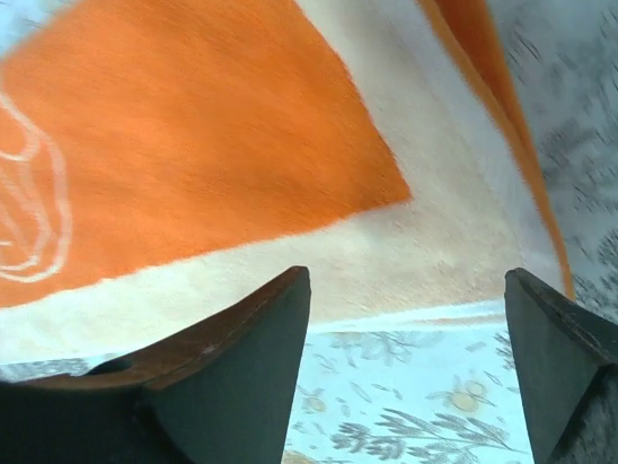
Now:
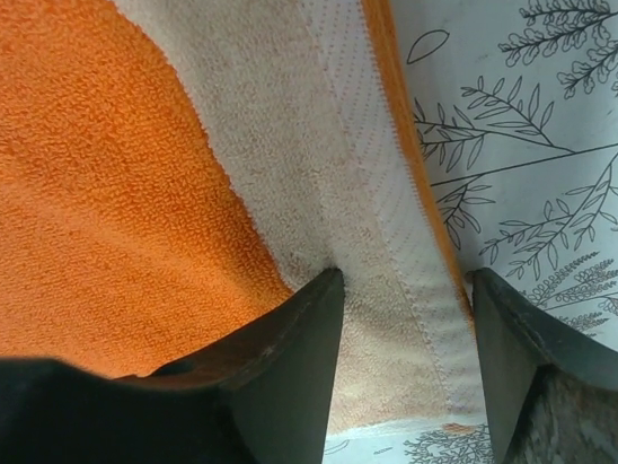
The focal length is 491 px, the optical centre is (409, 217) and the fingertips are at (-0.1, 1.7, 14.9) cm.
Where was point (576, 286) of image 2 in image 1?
out of view
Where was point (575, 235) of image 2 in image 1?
out of view
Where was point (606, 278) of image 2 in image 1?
out of view
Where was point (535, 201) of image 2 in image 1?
[588, 13]
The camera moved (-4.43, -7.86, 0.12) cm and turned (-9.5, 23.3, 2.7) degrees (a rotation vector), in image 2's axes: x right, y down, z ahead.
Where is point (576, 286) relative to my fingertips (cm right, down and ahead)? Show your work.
Match in image 1: out of view, so can't triangulate
Estimated depth ~ 15.3 cm
Right of the camera = (x - centre x) * depth / focal length = (576 - 409) * 15.3 / 491 = 5.2 cm
Down from the camera = (y - centre y) * depth / focal length = (286 - 217) * 15.3 / 491 = 2.2 cm
From the fingertips = (right, down, depth) - fingertips = (5.2, 2.2, 15.3) - (-0.1, 1.7, 14.9) = (5.3, 0.5, 0.4) cm
If I closed now, would that point be between the fingertips? no
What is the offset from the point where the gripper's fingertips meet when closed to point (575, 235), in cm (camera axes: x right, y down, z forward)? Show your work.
Match in image 1: out of view, so can't triangulate
Estimated depth ~ 14.3 cm
Right of the camera = (x - centre x) * depth / focal length = (575 - 409) * 14.3 / 491 = 4.8 cm
Down from the camera = (y - centre y) * depth / focal length = (235 - 217) * 14.3 / 491 = 0.5 cm
From the fingertips = (right, down, depth) - fingertips = (4.8, 0.5, 14.3) - (-0.1, 1.7, 14.9) = (4.9, -1.2, -0.6) cm
If I closed now, would that point be between the fingertips? maybe
